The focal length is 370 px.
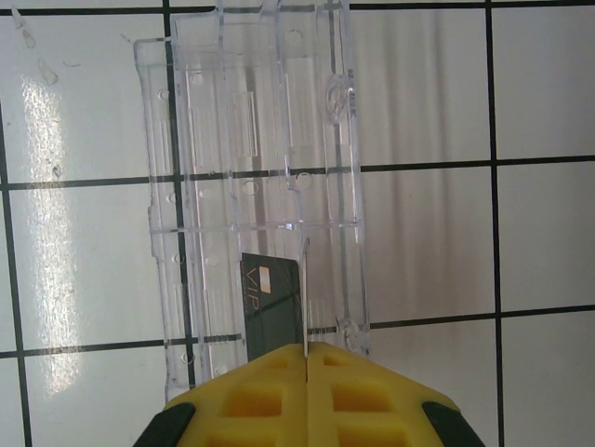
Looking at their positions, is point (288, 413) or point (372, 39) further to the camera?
point (372, 39)

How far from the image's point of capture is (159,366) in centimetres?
22.5

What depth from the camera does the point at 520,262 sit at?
0.786 feet

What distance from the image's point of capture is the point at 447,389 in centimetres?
24.0

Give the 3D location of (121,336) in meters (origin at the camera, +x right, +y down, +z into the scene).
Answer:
(-0.107, 0.067, 0.223)

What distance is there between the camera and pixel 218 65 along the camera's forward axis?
22.0 centimetres

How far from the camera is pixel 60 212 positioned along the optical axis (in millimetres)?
217

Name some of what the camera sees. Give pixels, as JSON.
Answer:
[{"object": "clear plastic tray", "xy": [214, 140]}, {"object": "dark blackish card", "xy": [271, 298]}]

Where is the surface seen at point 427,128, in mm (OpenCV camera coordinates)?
(82, -63, 231)

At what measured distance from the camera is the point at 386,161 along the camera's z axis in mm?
230

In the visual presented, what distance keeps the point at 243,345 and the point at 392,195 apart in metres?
0.131

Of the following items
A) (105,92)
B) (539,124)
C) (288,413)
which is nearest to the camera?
(288,413)

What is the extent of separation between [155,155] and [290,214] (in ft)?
0.290

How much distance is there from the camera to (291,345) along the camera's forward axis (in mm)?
87

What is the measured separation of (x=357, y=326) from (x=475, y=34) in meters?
0.199

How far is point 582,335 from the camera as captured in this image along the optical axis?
24.5 cm

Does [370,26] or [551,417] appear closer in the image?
[370,26]

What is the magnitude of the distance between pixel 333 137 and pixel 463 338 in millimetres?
155
